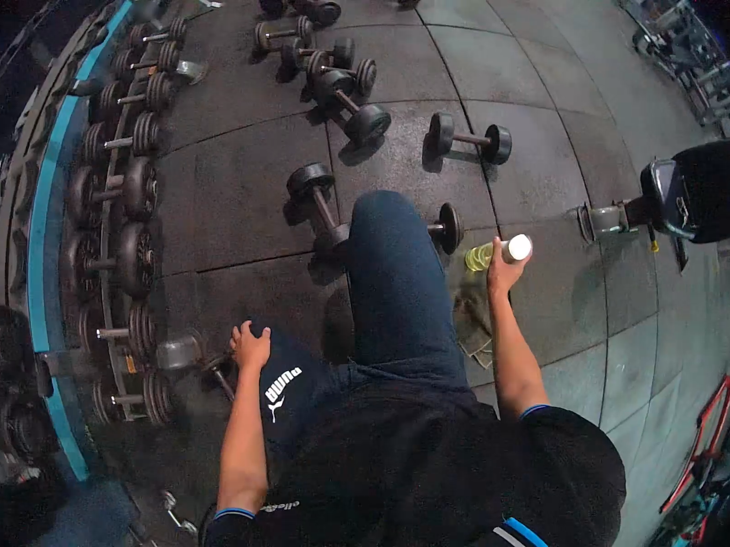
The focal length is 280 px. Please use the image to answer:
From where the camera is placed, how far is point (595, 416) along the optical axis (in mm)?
772

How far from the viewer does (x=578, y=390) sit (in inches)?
31.01

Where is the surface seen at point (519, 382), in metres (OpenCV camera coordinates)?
(0.243, 0.169, 0.369)

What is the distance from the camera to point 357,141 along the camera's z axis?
794 millimetres

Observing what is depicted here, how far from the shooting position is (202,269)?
0.822 meters

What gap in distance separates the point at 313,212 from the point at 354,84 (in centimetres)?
46.6

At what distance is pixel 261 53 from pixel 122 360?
1190 mm

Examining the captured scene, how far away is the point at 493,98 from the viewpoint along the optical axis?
2.852 ft

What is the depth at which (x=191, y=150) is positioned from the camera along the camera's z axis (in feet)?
2.696

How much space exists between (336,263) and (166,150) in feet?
2.707

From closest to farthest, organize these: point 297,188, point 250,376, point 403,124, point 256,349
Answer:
point 250,376
point 256,349
point 297,188
point 403,124

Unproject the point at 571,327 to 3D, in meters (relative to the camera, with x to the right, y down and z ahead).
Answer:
(0.756, 0.192, 0.811)

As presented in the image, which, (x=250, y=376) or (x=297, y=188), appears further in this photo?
(x=297, y=188)

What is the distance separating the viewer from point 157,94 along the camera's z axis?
0.595 m

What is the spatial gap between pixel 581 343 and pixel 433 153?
874 mm

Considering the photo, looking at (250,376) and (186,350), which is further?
(186,350)

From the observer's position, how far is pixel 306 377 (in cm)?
52.9

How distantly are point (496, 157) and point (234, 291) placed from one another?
92.2 centimetres

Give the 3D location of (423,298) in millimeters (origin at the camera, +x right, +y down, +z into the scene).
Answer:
(101, 43, 480)

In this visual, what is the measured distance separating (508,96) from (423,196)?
63.7cm

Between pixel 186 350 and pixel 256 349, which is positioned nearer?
pixel 256 349

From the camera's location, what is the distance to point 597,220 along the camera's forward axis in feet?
2.576

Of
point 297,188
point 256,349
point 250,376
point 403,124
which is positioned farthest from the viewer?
point 403,124
